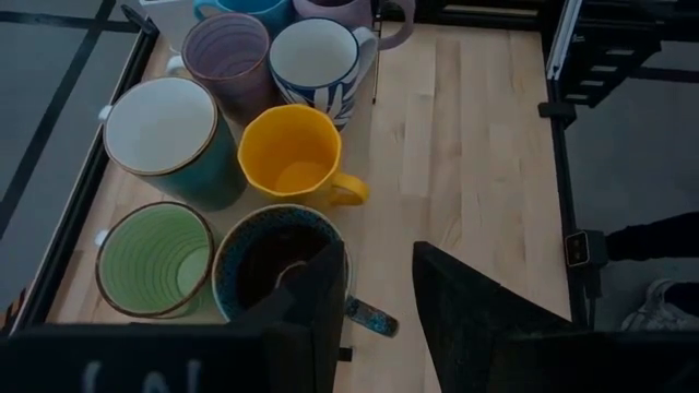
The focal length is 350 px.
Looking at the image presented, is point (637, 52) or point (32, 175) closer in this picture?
point (637, 52)

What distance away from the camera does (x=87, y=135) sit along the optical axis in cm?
163.6

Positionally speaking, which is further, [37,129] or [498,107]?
[37,129]

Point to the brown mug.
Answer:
(279, 262)

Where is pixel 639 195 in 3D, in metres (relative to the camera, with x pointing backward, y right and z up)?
(-1.396, 1.147, 0.016)

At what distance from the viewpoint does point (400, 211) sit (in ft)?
1.771

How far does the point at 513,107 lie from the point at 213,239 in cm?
54.5

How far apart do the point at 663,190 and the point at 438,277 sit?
1805 mm

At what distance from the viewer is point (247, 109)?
37.4 centimetres

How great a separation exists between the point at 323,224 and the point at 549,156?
464 millimetres

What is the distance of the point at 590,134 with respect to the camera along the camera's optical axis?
1.497 meters

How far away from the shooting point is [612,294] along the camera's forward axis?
132.3 centimetres

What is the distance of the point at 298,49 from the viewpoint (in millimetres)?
336

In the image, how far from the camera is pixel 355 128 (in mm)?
593

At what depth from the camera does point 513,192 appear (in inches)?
21.62

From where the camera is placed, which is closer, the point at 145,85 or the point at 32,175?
the point at 145,85

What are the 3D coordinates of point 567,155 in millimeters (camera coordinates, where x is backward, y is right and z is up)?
(-575, 352, 73)

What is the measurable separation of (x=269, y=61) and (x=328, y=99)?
0.216ft
